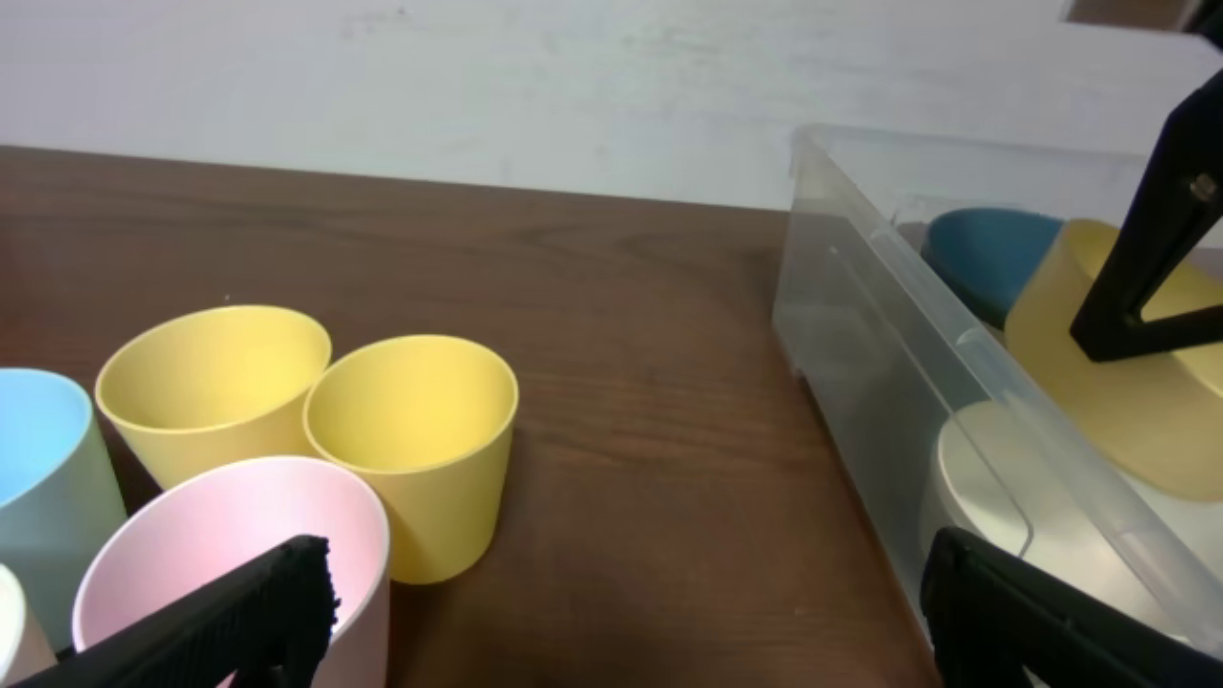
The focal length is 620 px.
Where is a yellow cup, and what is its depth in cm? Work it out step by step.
Pixel: (413, 402)
Edge pixels: (374, 344), (490, 537)
Size in the image = √((490 - 374)² + (537 - 344)²) = 225 px
True size ≈ 9.5 cm
Depth = focal length × true size / size in the image = 620 × 9.5 / 225 = 26.2 cm
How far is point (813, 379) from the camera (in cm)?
38.6
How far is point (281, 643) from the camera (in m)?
0.082
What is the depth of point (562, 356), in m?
0.400
